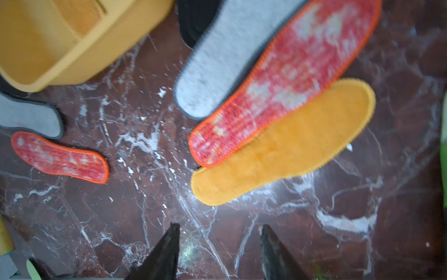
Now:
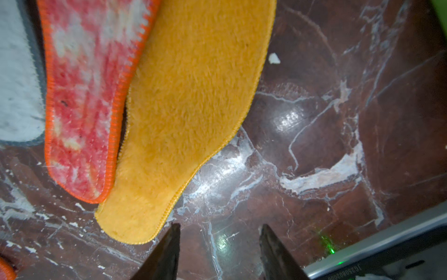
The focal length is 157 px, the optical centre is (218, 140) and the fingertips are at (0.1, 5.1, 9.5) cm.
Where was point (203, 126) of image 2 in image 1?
[295, 160]
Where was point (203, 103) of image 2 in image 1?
[302, 149]
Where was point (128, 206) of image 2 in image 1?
[221, 178]
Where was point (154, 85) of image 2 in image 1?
[283, 128]
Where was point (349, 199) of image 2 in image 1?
[353, 246]
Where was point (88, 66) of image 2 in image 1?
[258, 104]
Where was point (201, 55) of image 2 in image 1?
[316, 129]
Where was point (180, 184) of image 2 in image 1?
[261, 182]
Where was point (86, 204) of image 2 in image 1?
[192, 163]
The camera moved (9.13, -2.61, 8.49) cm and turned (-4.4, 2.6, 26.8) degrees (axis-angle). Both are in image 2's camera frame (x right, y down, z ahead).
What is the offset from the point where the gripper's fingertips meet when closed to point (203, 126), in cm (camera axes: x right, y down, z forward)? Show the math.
In image 1: (295, 160)
Lens distortion: small
With the camera's turn undone = (295, 160) rotated by (4.4, -2.6, -26.8) degrees = (285, 114)
Disparity in x = 285 - 203 = 82 px
Pixels from centre = 285 - 218 = 67 px
Depth = (focal length × move right - pixels from centre × move ahead) / disparity = (157 × 9.13 - 67 × 8.49) / 82 = (1433.41 - 568.83) / 82 = 864.58 / 82 = 10.5 cm
Right of the camera = (x - centre x) × depth / focal length = (203 - 218) × 10.5 / 157 = -1.0 cm
Down from the camera = (y - centre y) × depth / focal length = (126 - 140) × 10.5 / 157 = -0.9 cm
Offset = (right, down, depth) - fingertips = (-1.0, -0.9, 10.5) - (0.1, 5.1, 9.5) = (-1.1, -6.0, 1.0) cm
Would the fingertips close on that exact spot? no
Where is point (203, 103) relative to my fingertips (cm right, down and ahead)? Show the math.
In image 1: (302, 149)
Lens distortion: small
With the camera's turn undone = (302, 149) rotated by (4.4, -2.6, -26.8) degrees = (286, 101)
Disparity in x = 286 - 203 = 83 px
Pixels from centre = 286 - 218 = 68 px
Depth = (focal length × move right - pixels from centre × move ahead) / disparity = (157 × 9.13 - 68 × 8.49) / 83 = (1433.41 - 577.32) / 83 = 856.09 / 83 = 10.3 cm
Right of the camera = (x - centre x) × depth / focal length = (203 - 218) × 10.3 / 157 = -1.0 cm
Down from the camera = (y - centre y) × depth / focal length = (103 - 140) × 10.3 / 157 = -2.4 cm
Offset = (right, down, depth) - fingertips = (-1.0, -2.4, 10.3) - (0.1, 5.1, 9.5) = (-1.1, -7.5, 0.8) cm
Would the fingertips close on that exact spot? no
